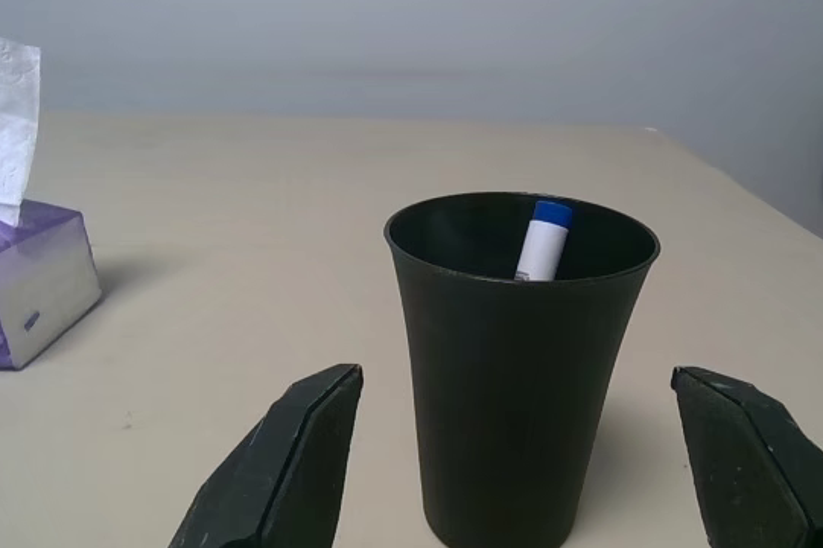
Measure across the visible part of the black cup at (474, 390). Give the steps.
Real size ≈ 13.1 cm
Opposite edges: (431, 528), (536, 194)
Apparent size = √((536 - 431)² + (528 - 194)²) = 350 px
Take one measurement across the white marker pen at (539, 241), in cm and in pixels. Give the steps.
Real size ≈ 1.3 cm
Opposite edges: (526, 237), (562, 248)
Apparent size = √((562 - 526)² + (248 - 237)²) = 38 px
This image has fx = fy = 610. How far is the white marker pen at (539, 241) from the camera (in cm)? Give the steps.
Distance from the camera = focal length × real size / apparent size = 610 × 1.3 / 38 = 20.9 cm
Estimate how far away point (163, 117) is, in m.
1.01
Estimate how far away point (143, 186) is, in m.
0.63
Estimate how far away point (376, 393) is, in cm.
31.2
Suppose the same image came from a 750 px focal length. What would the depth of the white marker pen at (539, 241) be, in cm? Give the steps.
Distance from the camera = focal length × real size / apparent size = 750 × 1.3 / 38 = 25.7 cm
